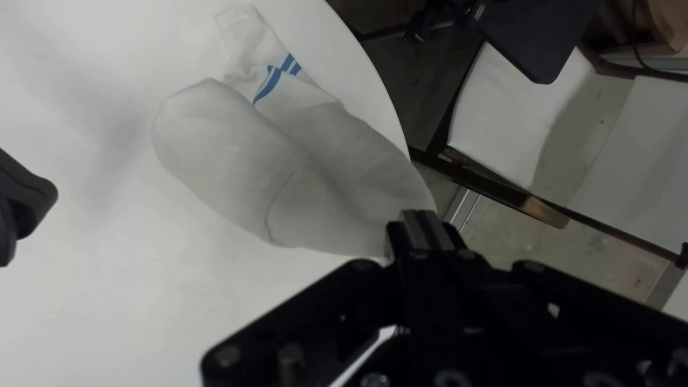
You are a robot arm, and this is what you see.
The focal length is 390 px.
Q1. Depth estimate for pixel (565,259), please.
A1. Close to 179.7 cm.

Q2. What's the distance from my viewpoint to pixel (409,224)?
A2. The camera is 15.6 cm from pixel (409,224).

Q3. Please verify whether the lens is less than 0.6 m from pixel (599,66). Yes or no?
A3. no

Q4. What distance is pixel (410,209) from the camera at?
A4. Pixel (410,209) sits about 17.0 cm away.

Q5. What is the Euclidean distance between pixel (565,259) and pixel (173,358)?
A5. I get 177.7 cm.

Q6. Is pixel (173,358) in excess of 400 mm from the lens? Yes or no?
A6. yes

